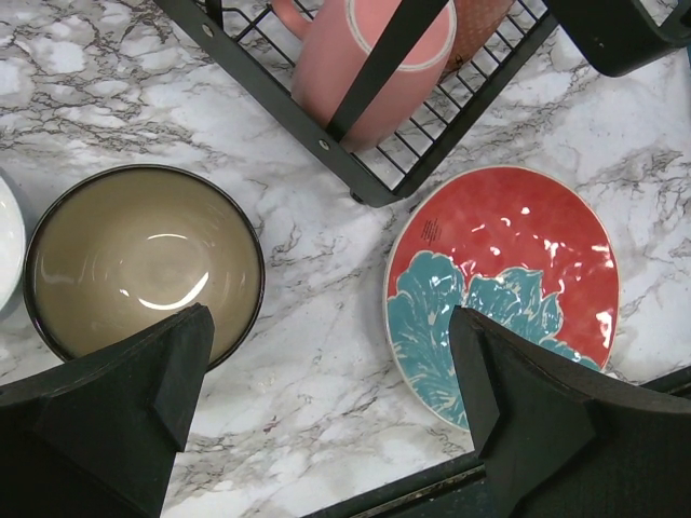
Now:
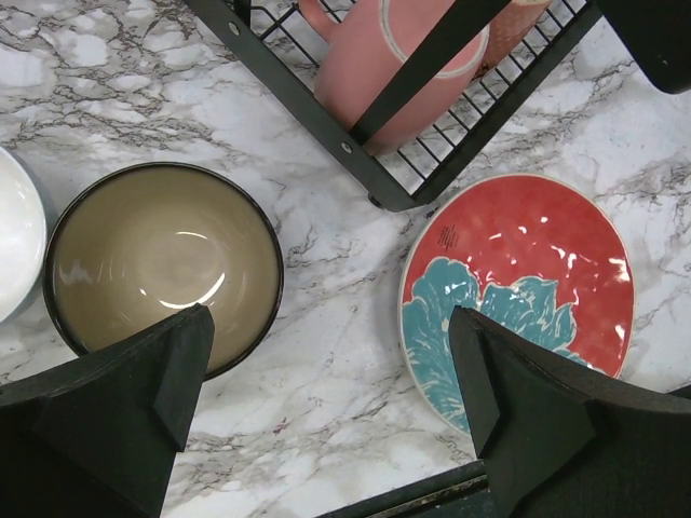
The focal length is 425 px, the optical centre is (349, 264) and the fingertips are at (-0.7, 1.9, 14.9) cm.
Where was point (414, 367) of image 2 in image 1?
[401, 361]
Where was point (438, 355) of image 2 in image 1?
[426, 349]
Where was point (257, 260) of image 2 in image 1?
[239, 260]
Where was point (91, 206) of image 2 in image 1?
[69, 211]
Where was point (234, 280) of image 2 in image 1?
[218, 280]
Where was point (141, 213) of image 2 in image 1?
[122, 216]
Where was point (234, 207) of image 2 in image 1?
[215, 208]
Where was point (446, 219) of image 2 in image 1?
[428, 213]
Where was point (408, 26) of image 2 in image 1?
[373, 19]
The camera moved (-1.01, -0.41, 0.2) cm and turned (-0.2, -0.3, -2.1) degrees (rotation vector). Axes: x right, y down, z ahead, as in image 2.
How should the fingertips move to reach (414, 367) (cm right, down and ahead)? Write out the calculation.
In image 1: (401, 361)
Lens distortion: small
Without the rotation = (401, 361) rotated by (0.2, 0.3, 2.1) degrees = (400, 361)
Disparity in x = 400 − 414 = -14 px
Pixels from centre = 400 − 349 = 51 px
Depth = (focal length × move right − pixels from centre × move ahead) ÷ disparity = (425 × (-1.01) − 51 × 0.2) ÷ (-14) = (-429.25 − 10.2) ÷ (-14) = -439.45 ÷ (-14) = 31.4 cm
Right of the camera = (x − centre x) × depth ÷ focal length = (414 − 349) × 31.4 ÷ 425 = 4.8 cm
Down from the camera = (y − centre y) × depth ÷ focal length = (367 − 264) × 31.4 ÷ 425 = 7.6 cm
From the fingertips = (right, down, depth) − fingertips = (4.8, 7.6, 31.4) − (-0.7, 1.9, 14.9) = (5.5, 5.7, 16.5) cm
Would closing now pinch that exact spot? no
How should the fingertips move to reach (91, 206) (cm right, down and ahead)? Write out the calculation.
In image 1: (69, 211)
Lens distortion: small
Without the rotation = (69, 211) rotated by (0.2, 0.3, 2.1) degrees = (74, 200)
Disparity in x = 74 − 91 = -17 px
Pixels from centre = 74 − 349 = -275 px
Depth = (focal length × move right − pixels from centre × move ahead) ÷ disparity = (425 × (-1.01) − (-275) × 0.2) ÷ (-17) = (-429.25 − (-55)) ÷ (-17) = -374.25 ÷ (-17) = 22.0 cm
Right of the camera = (x − centre x) × depth ÷ focal length = (91 − 349) × 22.0 ÷ 425 = -13.4 cm
Down from the camera = (y − centre y) × depth ÷ focal length = (206 − 264) × 22.0 ÷ 425 = -3.0 cm
From the fingertips = (right, down, depth) − fingertips = (-13.4, -3.0, 22.0) − (-0.7, 1.9, 14.9) = (-12.7, -4.9, 7.1) cm
Would closing now pinch that exact spot? no
